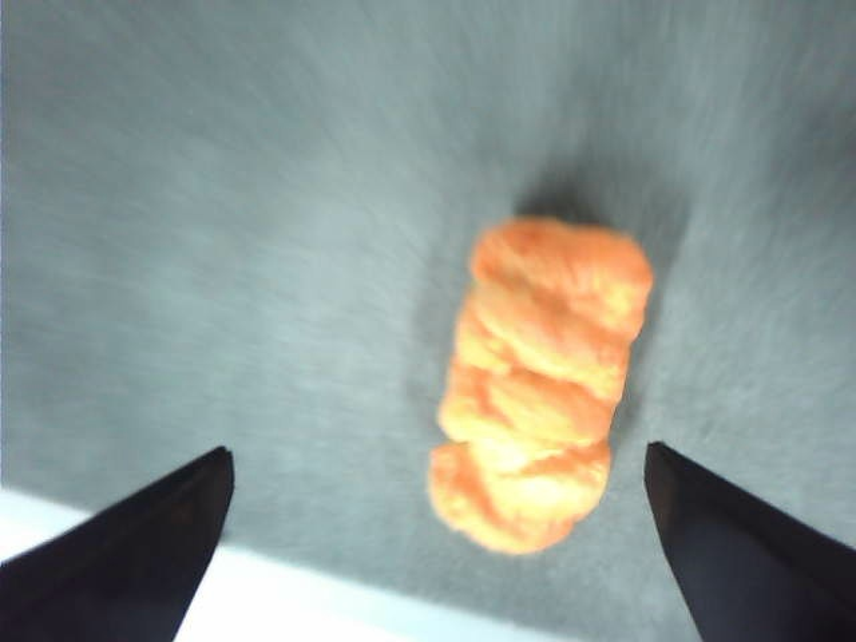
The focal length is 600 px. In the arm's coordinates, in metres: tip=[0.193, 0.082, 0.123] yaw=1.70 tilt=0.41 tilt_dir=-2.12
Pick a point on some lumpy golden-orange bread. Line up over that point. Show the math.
Lumpy golden-orange bread: pixel (551, 317)
Spot straight below the gripper: (509, 393)
Error right in the picture ≈ 0.011 m
Error up in the picture ≈ 0.025 m
Picture right, in the arm's axes = (cos(yaw), sin(yaw)) = (cos(1.70), sin(1.70)) = (-0.129, 0.992)
Picture up, in the arm's axes = (-sin(yaw), cos(yaw)) = (-0.992, -0.129)
Move = error right × picture right + error up × picture up = 0.011 × (-0.129, 0.992) + 0.025 × (-0.992, -0.129) = (-0.026, 0.008) m
Goal = tip + move = (0.193, 0.082) + (-0.026, 0.008) = (0.167, 0.090) m
Distance to move = √((-0.026)² + 0.008²) = 0.027 m
Lined up to begin with (within 0.02 m)? 0.027 ≥ 0.02, so no
